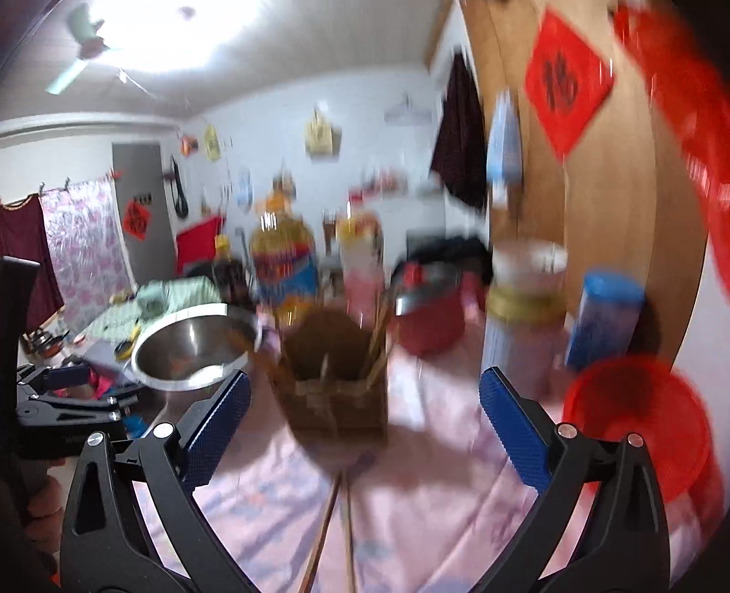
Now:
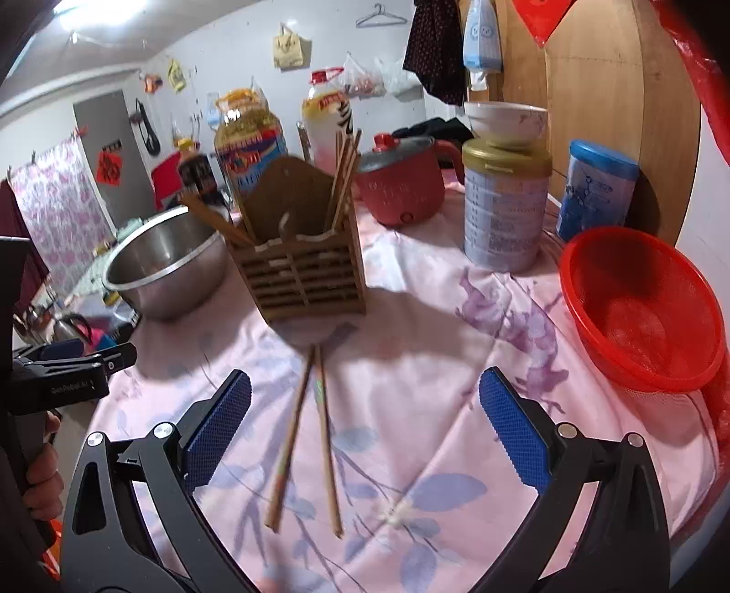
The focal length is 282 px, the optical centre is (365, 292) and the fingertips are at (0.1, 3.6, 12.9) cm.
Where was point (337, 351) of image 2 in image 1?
[361, 476]
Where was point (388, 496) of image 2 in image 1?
out of view
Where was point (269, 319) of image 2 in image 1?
[299, 440]
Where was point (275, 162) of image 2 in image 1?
[318, 309]
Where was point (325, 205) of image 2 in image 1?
[361, 358]
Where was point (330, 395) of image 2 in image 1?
[354, 514]
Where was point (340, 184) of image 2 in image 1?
[378, 341]
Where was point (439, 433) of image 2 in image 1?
[446, 549]
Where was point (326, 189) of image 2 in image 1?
[363, 343]
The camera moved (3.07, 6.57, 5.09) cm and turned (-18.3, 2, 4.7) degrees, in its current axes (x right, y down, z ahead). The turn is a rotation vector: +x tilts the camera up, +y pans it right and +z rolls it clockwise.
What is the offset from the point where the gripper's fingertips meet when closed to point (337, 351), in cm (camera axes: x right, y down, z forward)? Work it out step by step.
Match in image 1: (361, 476)
Lens distortion: too large to triangulate
Depth ≈ 31.8 cm
Right of the camera ≈ -3.3 cm
Down from the camera ≈ 6.8 cm
From the fingertips = (right, down, depth) - fingertips = (-3.3, 6.8, 31.8) - (0.1, 3.6, 12.9) = (-3.4, 3.2, 18.9) cm
Is that point where the fingertips would close? no
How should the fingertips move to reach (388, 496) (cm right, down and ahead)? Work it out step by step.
Match in image 1: out of view, so can't triangulate
Depth ≈ 18.7 cm
Right of the camera ≈ 1.9 cm
Down from the camera ≈ 16.9 cm
From the fingertips = (right, down, depth) - fingertips = (1.9, 16.9, 18.7) - (0.1, 3.6, 12.9) = (1.8, 13.3, 5.8) cm
Is that point where the fingertips would close? no
